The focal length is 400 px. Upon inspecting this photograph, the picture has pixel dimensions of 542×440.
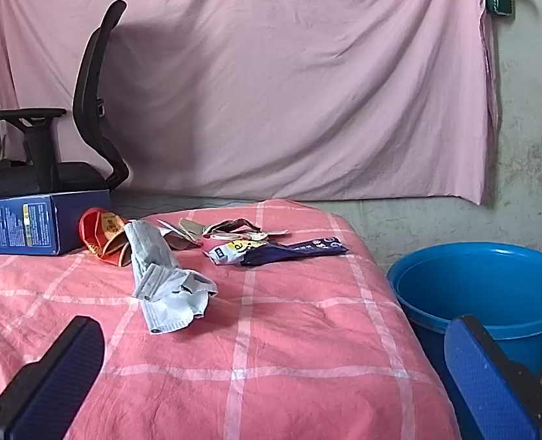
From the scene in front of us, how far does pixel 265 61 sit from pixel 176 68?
0.971 feet

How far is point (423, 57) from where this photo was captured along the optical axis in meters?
1.132

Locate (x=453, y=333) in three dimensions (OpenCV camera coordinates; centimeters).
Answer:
(5.3, 3.3, 10.4)

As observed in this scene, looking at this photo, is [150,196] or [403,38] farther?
[150,196]

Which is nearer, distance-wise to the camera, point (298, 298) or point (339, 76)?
point (298, 298)

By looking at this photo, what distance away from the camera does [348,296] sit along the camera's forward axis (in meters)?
0.334

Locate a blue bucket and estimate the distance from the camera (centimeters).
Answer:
(484, 294), 55.4 centimeters

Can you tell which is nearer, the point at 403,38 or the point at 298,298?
the point at 298,298

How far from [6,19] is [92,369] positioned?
163.9 cm

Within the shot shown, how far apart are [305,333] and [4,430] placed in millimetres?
242

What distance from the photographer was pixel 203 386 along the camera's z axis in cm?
23.0

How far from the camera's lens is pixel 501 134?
124.1 cm

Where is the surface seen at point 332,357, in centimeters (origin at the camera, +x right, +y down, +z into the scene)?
(4.1, 9.2, 25.0)

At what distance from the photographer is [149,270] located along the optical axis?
1.015 feet

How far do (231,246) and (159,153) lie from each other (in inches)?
38.96

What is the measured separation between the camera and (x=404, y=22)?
3.659 feet

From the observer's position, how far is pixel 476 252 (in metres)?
0.552

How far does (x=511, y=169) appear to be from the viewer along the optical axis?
1.275 metres
